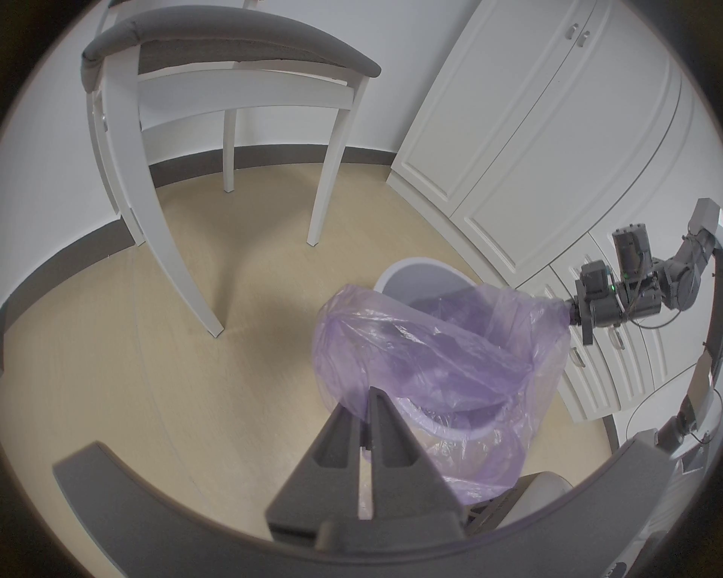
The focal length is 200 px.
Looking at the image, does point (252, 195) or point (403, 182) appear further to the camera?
point (403, 182)

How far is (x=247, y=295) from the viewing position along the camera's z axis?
1.290ft

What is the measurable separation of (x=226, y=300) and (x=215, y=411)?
0.736 feet

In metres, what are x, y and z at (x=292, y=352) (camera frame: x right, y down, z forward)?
(-0.134, 0.124, 0.365)

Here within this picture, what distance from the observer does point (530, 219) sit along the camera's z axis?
0.526 metres

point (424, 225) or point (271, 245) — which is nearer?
point (271, 245)

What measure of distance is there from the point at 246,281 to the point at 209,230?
0.215m

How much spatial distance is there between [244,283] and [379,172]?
3.193 feet

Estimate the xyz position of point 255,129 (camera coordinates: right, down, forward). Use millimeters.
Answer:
(-393, -600, 539)

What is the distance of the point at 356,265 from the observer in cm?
55.2

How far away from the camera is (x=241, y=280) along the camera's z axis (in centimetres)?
40.5

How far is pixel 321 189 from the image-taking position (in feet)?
1.329

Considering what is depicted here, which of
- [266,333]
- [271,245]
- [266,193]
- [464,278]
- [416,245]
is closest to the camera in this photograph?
[464,278]

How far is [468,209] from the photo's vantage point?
2.273 feet

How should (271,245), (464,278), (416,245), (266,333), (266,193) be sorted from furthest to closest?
(416,245), (266,193), (271,245), (266,333), (464,278)

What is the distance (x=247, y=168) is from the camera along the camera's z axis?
644 mm

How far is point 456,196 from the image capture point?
708 mm

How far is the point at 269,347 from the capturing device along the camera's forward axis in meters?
0.353

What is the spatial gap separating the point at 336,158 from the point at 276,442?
1.779 feet

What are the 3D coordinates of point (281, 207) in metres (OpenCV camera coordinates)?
(-0.260, -0.270, 0.582)

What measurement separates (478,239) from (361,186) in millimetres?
564

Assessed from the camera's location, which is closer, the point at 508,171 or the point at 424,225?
the point at 508,171

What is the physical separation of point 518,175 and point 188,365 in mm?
1046
